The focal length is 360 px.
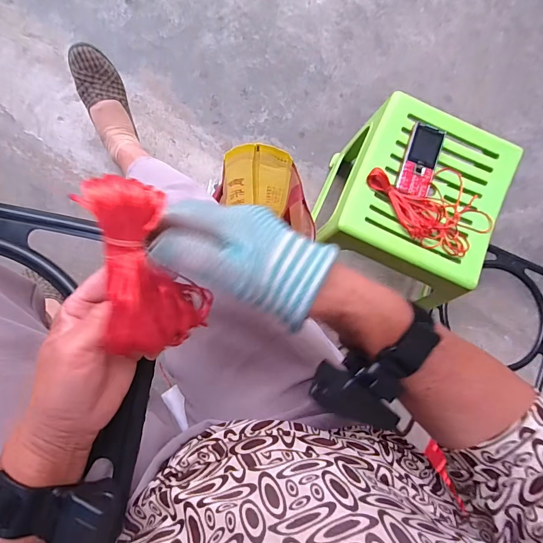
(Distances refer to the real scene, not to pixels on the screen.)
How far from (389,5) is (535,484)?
111.1 cm

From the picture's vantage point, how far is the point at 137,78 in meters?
0.899

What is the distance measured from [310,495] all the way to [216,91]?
0.915 meters

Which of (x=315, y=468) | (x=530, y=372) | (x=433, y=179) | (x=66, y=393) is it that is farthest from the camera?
(x=530, y=372)

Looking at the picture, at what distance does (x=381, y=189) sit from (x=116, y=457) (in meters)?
0.540

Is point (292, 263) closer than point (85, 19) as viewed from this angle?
Yes

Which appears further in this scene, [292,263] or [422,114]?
[422,114]

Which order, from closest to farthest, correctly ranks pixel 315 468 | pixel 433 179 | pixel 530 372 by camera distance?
pixel 315 468
pixel 433 179
pixel 530 372

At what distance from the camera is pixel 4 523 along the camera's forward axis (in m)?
0.217

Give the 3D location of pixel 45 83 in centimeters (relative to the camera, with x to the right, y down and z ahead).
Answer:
(-53.5, -43.9, 85.8)

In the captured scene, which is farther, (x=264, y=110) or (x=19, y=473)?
(x=264, y=110)

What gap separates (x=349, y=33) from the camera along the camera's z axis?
0.980m

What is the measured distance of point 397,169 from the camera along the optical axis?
2.098ft

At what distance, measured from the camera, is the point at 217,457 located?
29.2 cm

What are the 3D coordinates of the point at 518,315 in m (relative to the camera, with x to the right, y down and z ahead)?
(0.572, 0.108, 0.888)

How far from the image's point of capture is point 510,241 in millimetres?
935

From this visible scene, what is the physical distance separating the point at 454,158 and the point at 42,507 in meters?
0.740

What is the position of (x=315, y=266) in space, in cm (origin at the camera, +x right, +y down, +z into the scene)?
(2.6, -0.2, 22.6)

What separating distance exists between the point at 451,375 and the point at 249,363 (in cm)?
17.6

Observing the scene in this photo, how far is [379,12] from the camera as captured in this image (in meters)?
0.998

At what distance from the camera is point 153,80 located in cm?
90.5

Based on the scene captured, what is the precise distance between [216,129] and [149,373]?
741 millimetres

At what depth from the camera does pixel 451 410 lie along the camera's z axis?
10.22 inches
